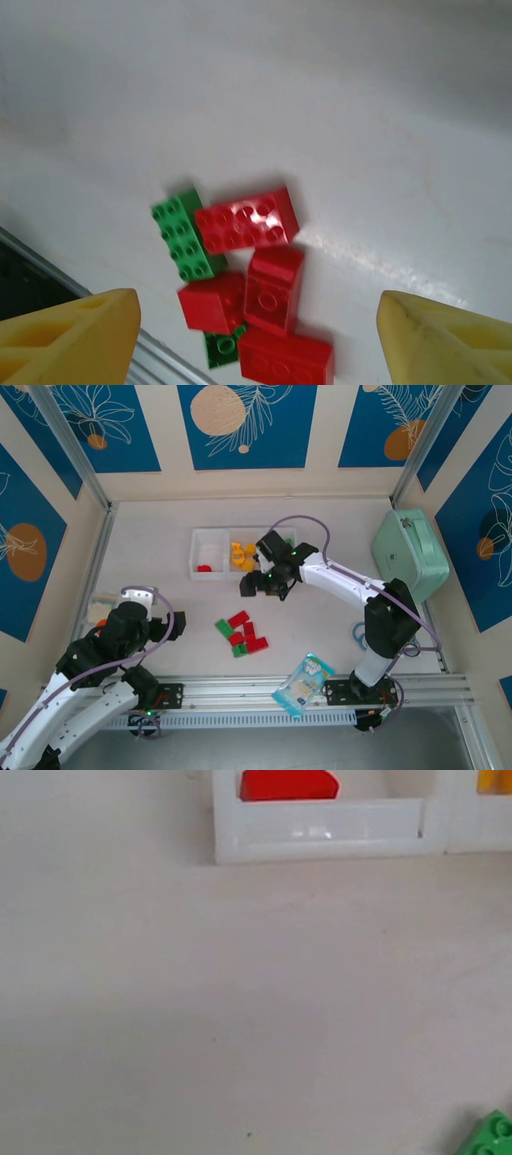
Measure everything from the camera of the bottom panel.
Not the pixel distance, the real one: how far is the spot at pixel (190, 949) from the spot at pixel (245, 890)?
0.045 metres
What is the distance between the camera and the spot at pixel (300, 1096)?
0.308 metres
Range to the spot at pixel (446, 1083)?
0.317 metres
